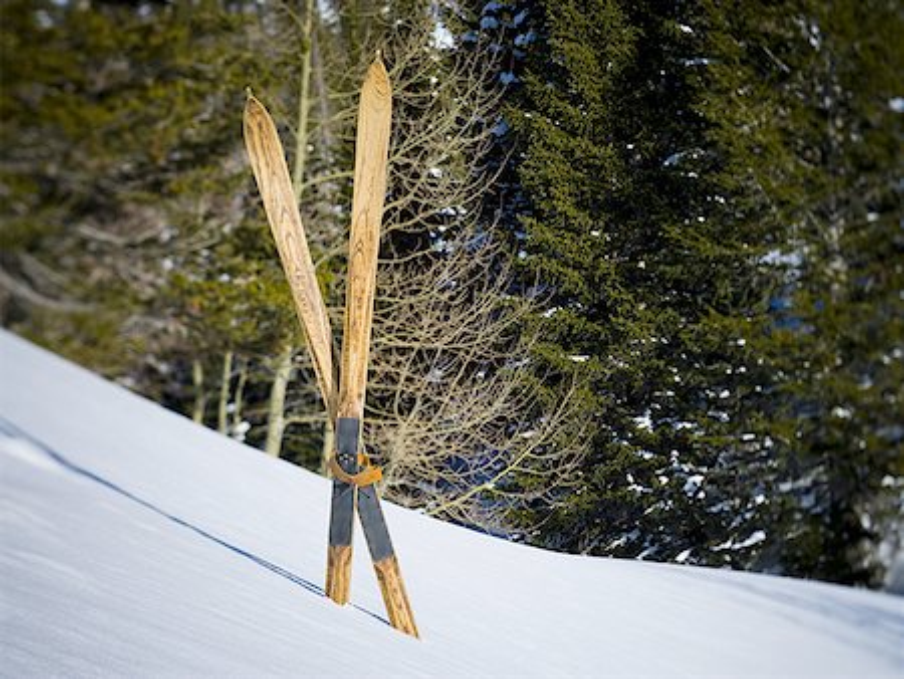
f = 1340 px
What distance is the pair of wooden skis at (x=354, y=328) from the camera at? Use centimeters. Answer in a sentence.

The z-distance from the camera to the pair of wooden skis at (x=354, y=328) is 374.6 centimeters.

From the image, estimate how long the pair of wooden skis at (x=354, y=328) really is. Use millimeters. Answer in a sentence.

A ruler laid along the pair of wooden skis at (x=354, y=328) would read about 1570 millimeters.

